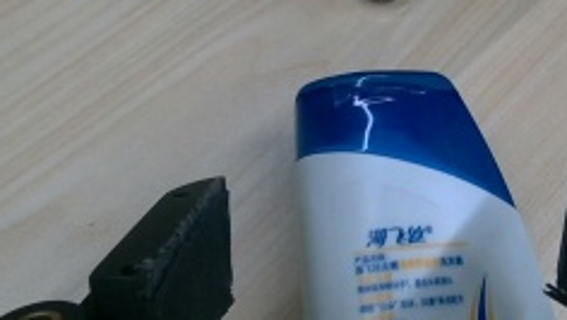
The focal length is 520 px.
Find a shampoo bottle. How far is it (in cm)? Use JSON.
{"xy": [431, 299], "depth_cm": 10.8}
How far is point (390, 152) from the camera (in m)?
0.119
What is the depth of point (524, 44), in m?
0.175
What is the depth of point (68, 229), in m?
0.142
